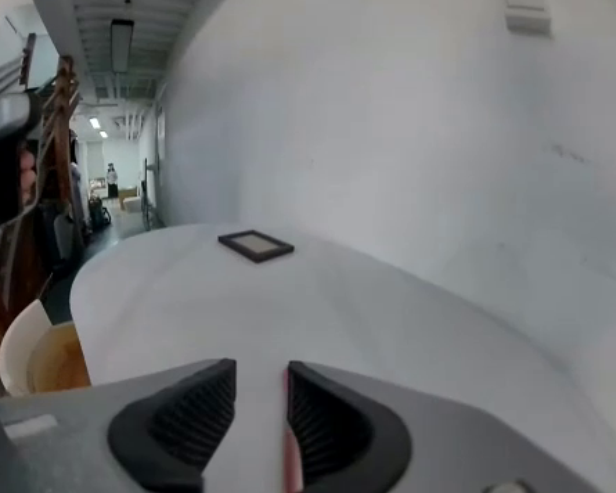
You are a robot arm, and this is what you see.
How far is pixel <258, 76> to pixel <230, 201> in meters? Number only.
0.639
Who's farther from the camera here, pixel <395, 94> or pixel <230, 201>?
pixel <230, 201>
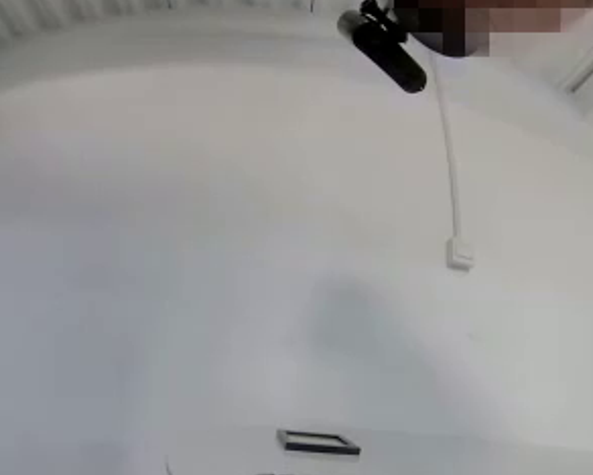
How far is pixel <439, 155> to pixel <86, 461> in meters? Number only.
1.686
